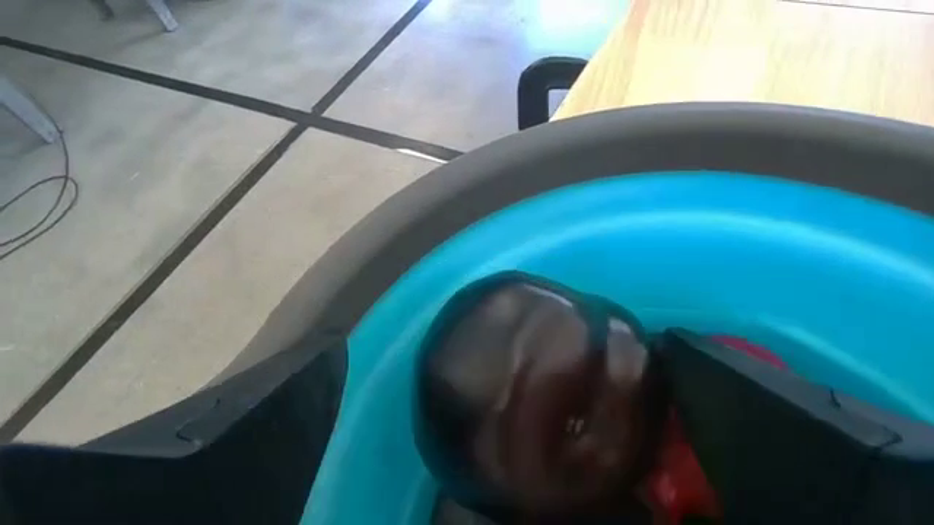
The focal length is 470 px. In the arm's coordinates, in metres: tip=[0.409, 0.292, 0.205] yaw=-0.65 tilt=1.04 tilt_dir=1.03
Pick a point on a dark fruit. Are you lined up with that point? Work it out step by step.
Dark fruit: at (533, 387)
Where the gripper would land, going straight down: (513, 350)
Offset right in the image ≈ 0.003 m
Offset up in the image ≈ -0.013 m
Image right, in the arm's axes = (cos(yaw), sin(yaw)) = (cos(-0.65), sin(-0.65)) = (0.796, -0.605)
Image up, in the arm's axes = (-sin(yaw), cos(yaw)) = (0.605, 0.796)
Move = offset right × image right + offset up × image up = 0.003 × (0.796, -0.605) + (-0.013) × (0.605, 0.796) = (-0.005, -0.012) m
Target = tip + move = (0.409, 0.292) + (-0.005, -0.012) = (0.404, 0.280) m
Length of the move = √((-0.005)² + (-0.012)²) = 0.013 m
Lined up (within 0.02 m)? 0.013 < 0.02, so yes
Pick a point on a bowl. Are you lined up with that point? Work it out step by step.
Bowl: at (817, 263)
Where the gripper would land, going straight down: (513, 350)
Offset right in the image ≈ 0.074 m
Offset up in the image ≈ 0.017 m
Image right, in the arm's axes = (cos(yaw), sin(yaw)) = (cos(-0.65), sin(-0.65)) = (0.796, -0.605)
Image up, in the arm's axes = (-sin(yaw), cos(yaw)) = (0.605, 0.796)
Move = offset right × image right + offset up × image up = 0.074 × (0.796, -0.605) + 0.017 × (0.605, 0.796) = (0.069, -0.031) m
Target = tip + move = (0.409, 0.292) + (0.069, -0.031) = (0.478, 0.261) m
Length of the move = √(0.069² + (-0.031)²) = 0.076 m
Lined up (within 0.02 m)? 0.076 ≥ 0.02, so no
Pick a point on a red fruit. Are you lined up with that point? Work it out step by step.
Red fruit: at (679, 479)
Where the gripper would land, going straight down: (513, 350)
Offset right in the image ≈ 0.031 m
Offset up in the image ≈ -0.026 m
Image right, in the arm's axes = (cos(yaw), sin(yaw)) = (cos(-0.65), sin(-0.65)) = (0.796, -0.605)
Image up, in the arm's axes = (-sin(yaw), cos(yaw)) = (0.605, 0.796)
Move = offset right × image right + offset up × image up = 0.031 × (0.796, -0.605) + (-0.026) × (0.605, 0.796) = (0.009, -0.039) m
Target = tip + move = (0.409, 0.292) + (0.009, -0.039) = (0.418, 0.253) m
Length of the move = √(0.009² + (-0.039)²) = 0.040 m
Lined up (within 0.02 m)? 0.040 ≥ 0.02, so no
